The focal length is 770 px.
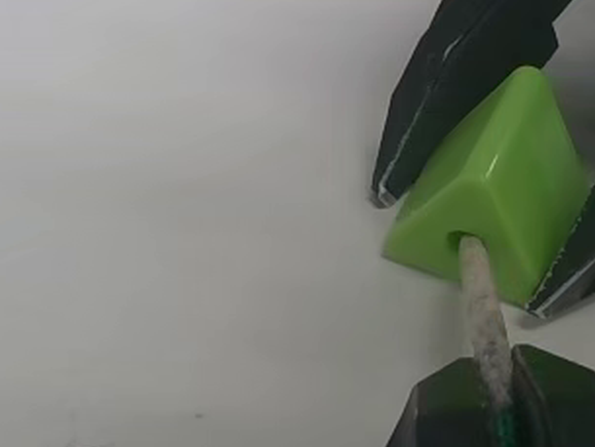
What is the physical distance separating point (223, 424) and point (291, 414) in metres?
0.01

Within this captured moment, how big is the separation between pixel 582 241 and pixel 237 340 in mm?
60

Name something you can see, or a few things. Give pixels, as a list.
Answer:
- lace [486, 311]

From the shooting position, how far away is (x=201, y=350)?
13.3cm

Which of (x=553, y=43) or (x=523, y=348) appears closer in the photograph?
(x=523, y=348)

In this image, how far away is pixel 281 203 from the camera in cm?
15.5

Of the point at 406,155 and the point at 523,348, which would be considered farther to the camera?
the point at 406,155

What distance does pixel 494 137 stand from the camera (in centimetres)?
12.4

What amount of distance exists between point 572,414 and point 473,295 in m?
0.04

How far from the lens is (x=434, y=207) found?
0.420 ft

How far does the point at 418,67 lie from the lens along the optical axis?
0.15 meters

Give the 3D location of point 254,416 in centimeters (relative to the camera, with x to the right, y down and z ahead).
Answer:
(-0.7, 3.1, 12.3)

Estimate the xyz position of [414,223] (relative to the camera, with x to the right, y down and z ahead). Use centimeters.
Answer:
(2.0, 0.0, 13.3)

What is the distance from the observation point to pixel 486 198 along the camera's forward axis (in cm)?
12.1

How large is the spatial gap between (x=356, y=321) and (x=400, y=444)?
0.196ft

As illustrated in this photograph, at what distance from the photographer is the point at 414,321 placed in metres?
0.13

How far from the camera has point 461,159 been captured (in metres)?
0.13
